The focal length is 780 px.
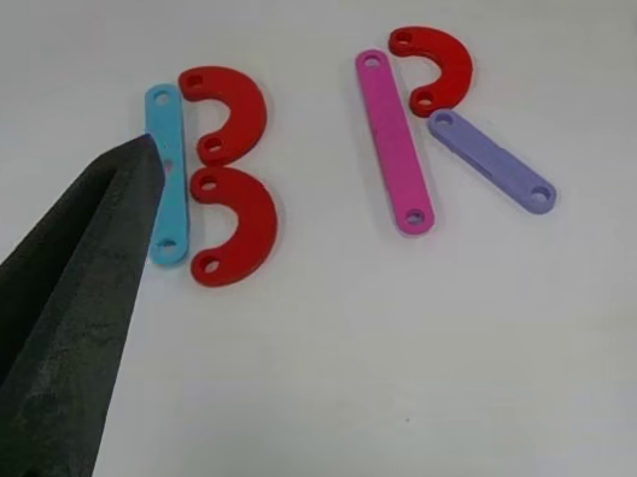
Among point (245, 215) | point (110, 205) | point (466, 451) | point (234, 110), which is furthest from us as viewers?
point (234, 110)

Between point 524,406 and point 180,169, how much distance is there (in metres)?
0.211

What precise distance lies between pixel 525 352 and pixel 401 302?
0.063 meters

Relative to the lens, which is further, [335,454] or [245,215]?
[245,215]

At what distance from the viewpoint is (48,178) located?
440mm

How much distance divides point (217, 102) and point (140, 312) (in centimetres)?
13.2

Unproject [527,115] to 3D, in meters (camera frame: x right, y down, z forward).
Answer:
(0.118, -0.069, 0.423)

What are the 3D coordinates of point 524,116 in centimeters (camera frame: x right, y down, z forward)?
(11.6, -6.9, 42.3)

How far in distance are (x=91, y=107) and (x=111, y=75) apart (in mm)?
26

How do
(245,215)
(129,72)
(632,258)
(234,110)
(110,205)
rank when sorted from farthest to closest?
(129,72), (234,110), (245,215), (632,258), (110,205)

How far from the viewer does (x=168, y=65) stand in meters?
0.472

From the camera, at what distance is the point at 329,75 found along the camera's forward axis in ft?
1.488

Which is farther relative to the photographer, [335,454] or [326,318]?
[326,318]

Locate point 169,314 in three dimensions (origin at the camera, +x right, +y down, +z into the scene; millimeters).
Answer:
(-70, 36, 389)

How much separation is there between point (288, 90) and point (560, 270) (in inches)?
7.30

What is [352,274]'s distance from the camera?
38.8 centimetres

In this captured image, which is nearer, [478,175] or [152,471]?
[152,471]

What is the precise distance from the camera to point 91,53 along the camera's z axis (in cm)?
48.4

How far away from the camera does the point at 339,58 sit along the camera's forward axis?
1.507 feet

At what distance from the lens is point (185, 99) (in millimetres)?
455

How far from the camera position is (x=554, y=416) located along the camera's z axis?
34.1cm

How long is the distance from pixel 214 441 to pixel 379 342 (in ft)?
0.280

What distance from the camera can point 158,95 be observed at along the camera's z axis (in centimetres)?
44.9
